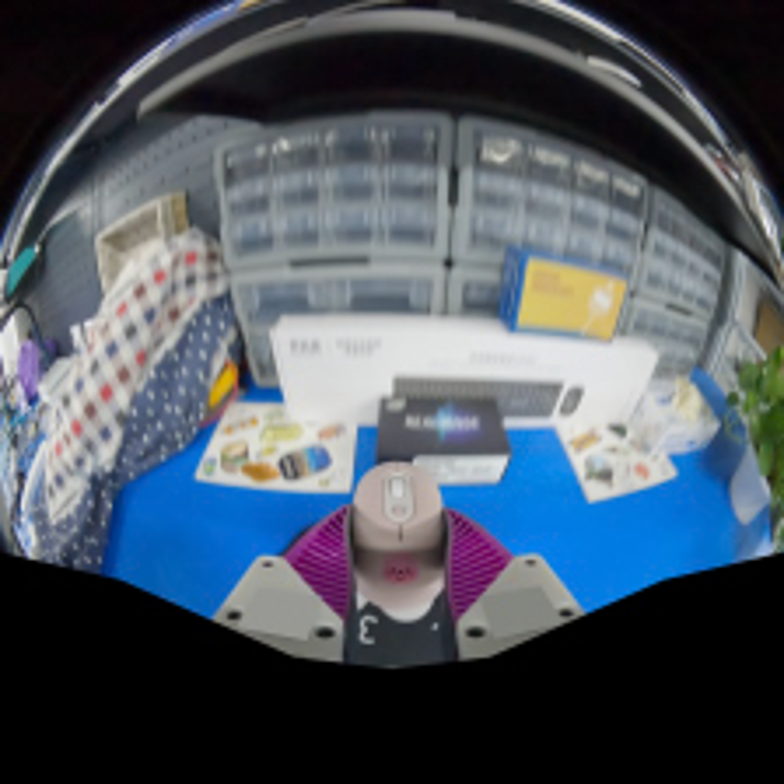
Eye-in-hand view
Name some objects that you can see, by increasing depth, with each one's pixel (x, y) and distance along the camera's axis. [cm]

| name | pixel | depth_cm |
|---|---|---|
| clear plastic drawer cabinet | [516, 187] | 26.9 |
| clear plastic drawer cabinet | [376, 183] | 28.4 |
| yellow and blue box | [540, 292] | 28.5 |
| black box | [467, 442] | 31.7 |
| sticker sheet | [610, 463] | 34.0 |
| clear plastic drawer cabinet | [470, 288] | 35.1 |
| white keyboard box | [330, 365] | 35.4 |
| clear plastic drawer cabinet | [260, 299] | 37.0 |
| sticker sheet | [260, 446] | 37.6 |

